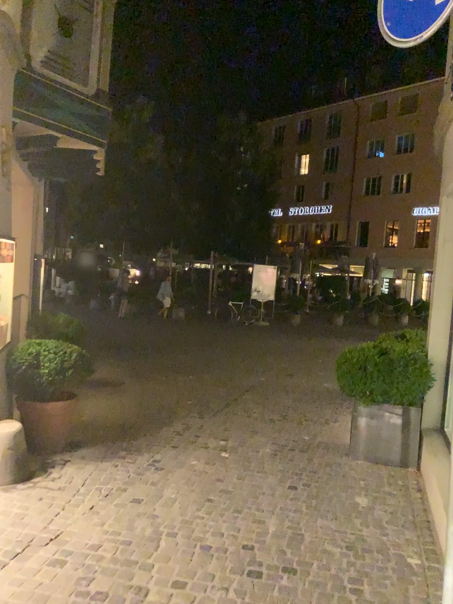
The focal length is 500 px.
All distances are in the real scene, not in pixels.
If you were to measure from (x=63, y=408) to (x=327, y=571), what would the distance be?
2699 mm

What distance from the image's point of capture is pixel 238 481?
4066 millimetres

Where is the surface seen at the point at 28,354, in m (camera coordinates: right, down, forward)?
(-1.73, 0.51, 4.41)

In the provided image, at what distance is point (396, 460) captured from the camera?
15.5 feet

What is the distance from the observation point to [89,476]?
403cm

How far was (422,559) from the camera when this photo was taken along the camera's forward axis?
3037 millimetres

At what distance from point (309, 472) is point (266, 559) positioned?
4.95 feet

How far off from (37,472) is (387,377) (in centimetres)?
314

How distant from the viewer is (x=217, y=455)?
463 centimetres

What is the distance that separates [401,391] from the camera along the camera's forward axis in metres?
4.55

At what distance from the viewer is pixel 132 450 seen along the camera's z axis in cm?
466

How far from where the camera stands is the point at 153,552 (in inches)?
116

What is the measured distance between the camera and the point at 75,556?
2852 mm

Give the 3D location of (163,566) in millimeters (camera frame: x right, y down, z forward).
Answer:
(-350, 1509, 2807)

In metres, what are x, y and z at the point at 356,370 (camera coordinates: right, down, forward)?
(1.28, 0.73, 4.92)
